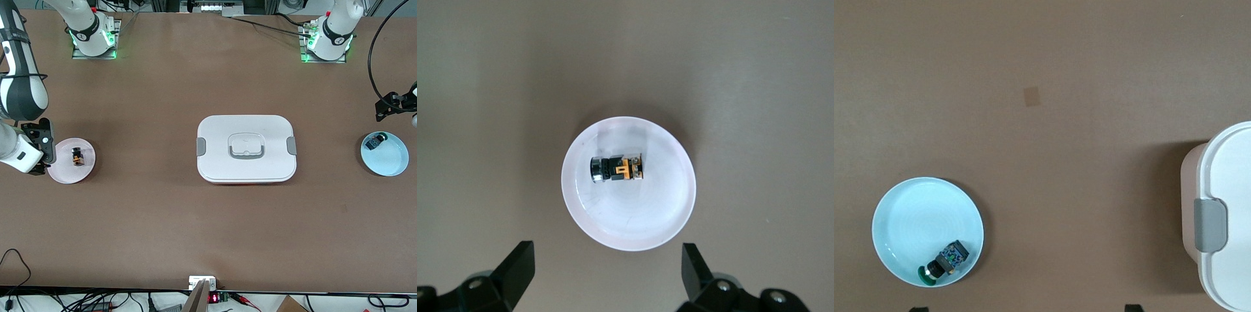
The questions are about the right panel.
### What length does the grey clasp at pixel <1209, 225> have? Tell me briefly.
From one end to the other, the grey clasp at pixel <1209, 225> is roughly 6.6 centimetres.

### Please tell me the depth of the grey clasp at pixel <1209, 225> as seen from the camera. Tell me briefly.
Along the camera's viewing axis, the grey clasp at pixel <1209, 225> is 39.3 centimetres out.

